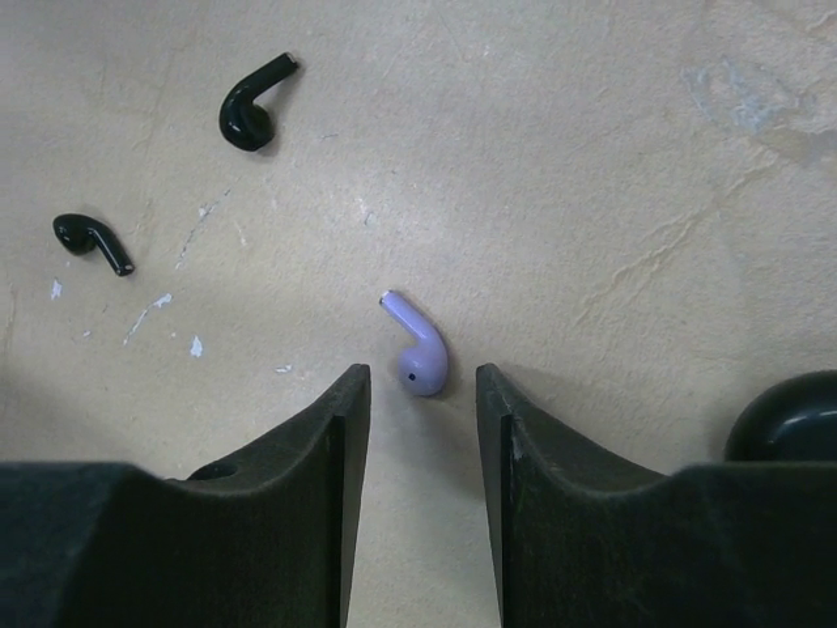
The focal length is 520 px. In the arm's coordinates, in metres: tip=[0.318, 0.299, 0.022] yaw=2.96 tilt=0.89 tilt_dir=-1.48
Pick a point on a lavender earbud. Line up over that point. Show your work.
Lavender earbud: at (421, 352)
Spot straight below the gripper: (427, 373)
Gap right in the image ≈ -0.002 m
Gap up in the image ≈ 0.007 m
Image right, in the arm's axes = (cos(yaw), sin(yaw)) = (cos(2.96), sin(2.96)) = (-0.984, 0.181)
Image up, in the arm's axes = (-sin(yaw), cos(yaw)) = (-0.181, -0.984)
Move = gap right * image right + gap up * image up = -0.002 * (-0.984, 0.181) + 0.007 * (-0.181, -0.984) = (0.001, -0.007) m
Target = tip + move = (0.318, 0.299) + (0.001, -0.007) = (0.319, 0.292) m
Length of the move = sqrt(0.001^2 + (-0.007)^2) = 0.007 m
Lined up before moving (within 0.02 m)? 0.007 < 0.02, so yes
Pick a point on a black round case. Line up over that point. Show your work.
Black round case: at (787, 420)
Spot straight below the gripper: (427, 373)
Gap right in the image ≈ 0.090 m
Gap up in the image ≈ -0.006 m
Image right, in the arm's axes = (cos(yaw), sin(yaw)) = (cos(2.96), sin(2.96)) = (-0.984, 0.181)
Image up, in the arm's axes = (-sin(yaw), cos(yaw)) = (-0.181, -0.984)
Move = gap right * image right + gap up * image up = 0.090 * (-0.984, 0.181) + (-0.006) * (-0.181, -0.984) = (-0.087, 0.022) m
Target = tip + move = (0.318, 0.299) + (-0.087, 0.022) = (0.231, 0.321) m
Length of the move = sqrt((-0.087)^2 + 0.022^2) = 0.090 m
Lined up before moving (within 0.02 m)? 0.090 >= 0.02, so no
